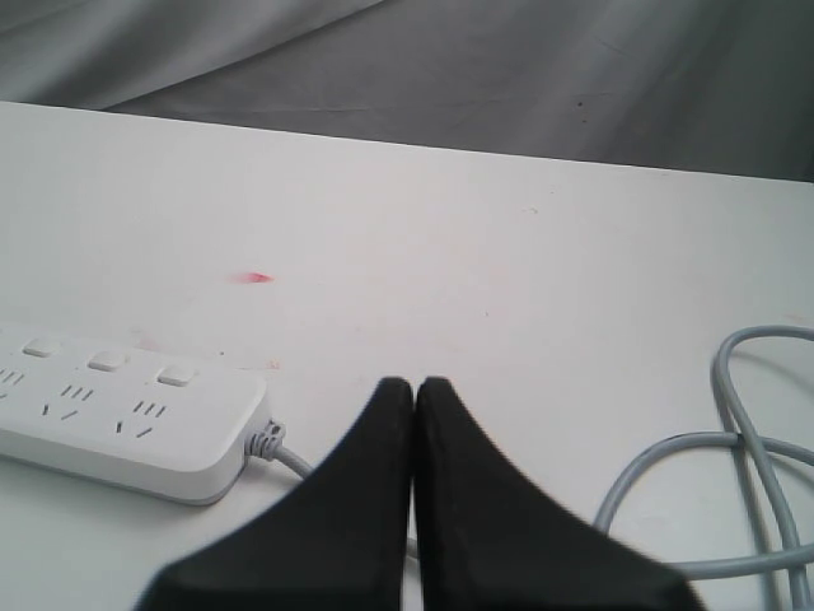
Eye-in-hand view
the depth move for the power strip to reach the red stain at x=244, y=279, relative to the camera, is farther
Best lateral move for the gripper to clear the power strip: right.
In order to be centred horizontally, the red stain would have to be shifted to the right.
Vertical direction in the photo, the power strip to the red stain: up.
